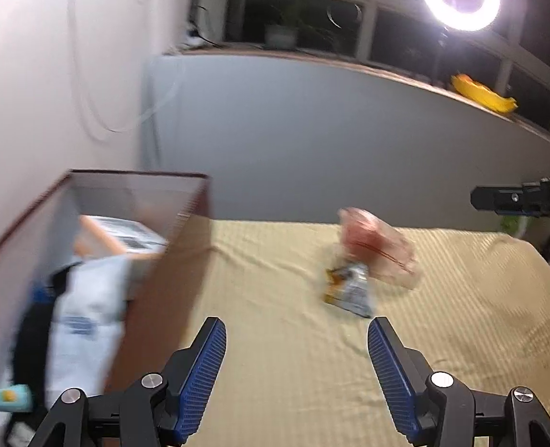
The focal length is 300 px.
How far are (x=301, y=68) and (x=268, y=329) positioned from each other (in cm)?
55.2

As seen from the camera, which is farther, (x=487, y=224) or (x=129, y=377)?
(x=487, y=224)

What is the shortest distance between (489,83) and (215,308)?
6.035 feet

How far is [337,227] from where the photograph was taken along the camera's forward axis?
40.8 cm

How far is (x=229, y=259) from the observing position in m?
0.341

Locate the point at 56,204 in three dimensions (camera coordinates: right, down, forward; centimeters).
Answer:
(-25.5, -2.8, 27.3)

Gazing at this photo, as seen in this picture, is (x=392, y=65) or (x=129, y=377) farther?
(x=392, y=65)

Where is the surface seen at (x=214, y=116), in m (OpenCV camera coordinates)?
(-0.143, -0.250, 0.643)

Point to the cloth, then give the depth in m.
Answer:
(446, 335), 0.260 m

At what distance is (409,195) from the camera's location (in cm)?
77.9

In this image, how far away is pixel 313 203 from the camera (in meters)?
0.786

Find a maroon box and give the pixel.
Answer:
[169,278]

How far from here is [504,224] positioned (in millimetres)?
832

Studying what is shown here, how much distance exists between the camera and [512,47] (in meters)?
1.056

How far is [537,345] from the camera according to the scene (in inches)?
9.40

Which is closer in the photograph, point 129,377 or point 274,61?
point 129,377

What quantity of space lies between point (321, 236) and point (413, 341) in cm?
18.1

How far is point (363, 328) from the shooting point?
0.269 m

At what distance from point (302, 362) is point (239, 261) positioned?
0.468 ft
